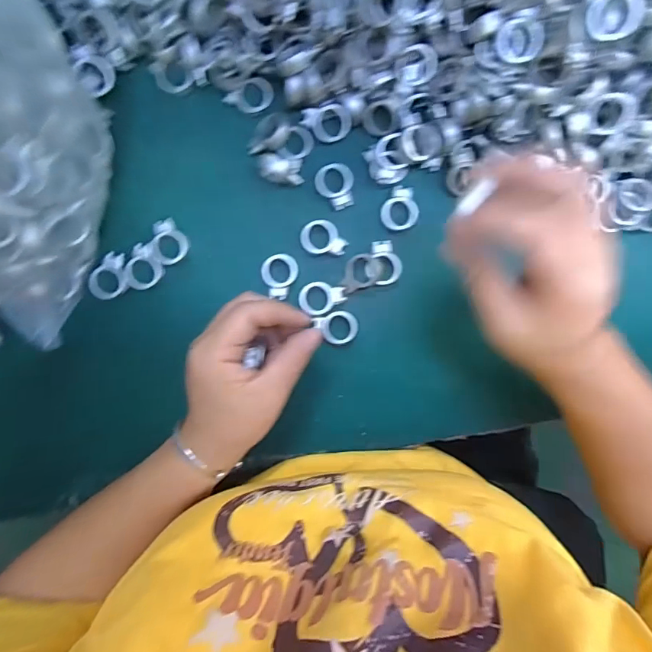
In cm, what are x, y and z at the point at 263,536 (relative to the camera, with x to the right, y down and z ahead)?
(-3.4, 11.6, 23.9)

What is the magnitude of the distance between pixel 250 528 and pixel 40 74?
0.28m

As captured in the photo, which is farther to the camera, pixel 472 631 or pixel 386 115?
pixel 386 115

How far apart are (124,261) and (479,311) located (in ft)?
0.86

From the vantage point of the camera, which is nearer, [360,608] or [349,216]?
[360,608]

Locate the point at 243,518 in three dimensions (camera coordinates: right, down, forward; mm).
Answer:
(-47, 111, 249)

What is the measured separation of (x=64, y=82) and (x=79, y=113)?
0.02 meters

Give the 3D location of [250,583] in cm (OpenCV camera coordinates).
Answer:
(-3.8, 12.9, 21.6)

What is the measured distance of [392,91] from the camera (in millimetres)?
319

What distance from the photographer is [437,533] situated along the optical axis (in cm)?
23.5

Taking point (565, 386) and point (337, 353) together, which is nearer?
point (565, 386)

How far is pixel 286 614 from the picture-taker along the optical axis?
0.21 m

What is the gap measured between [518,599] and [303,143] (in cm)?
31.6

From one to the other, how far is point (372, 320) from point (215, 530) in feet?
0.60

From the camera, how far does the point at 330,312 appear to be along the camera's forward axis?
33.7cm

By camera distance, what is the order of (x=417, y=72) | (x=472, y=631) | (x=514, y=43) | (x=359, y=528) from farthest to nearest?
(x=417, y=72)
(x=514, y=43)
(x=359, y=528)
(x=472, y=631)

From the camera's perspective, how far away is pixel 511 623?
0.19 meters

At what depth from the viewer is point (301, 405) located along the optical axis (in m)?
0.35

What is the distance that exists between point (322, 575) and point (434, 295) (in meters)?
0.21

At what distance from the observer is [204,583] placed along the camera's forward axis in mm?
216

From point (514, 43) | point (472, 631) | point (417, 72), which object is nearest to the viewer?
point (472, 631)

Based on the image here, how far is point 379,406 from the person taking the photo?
352 mm

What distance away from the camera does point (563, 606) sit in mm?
186
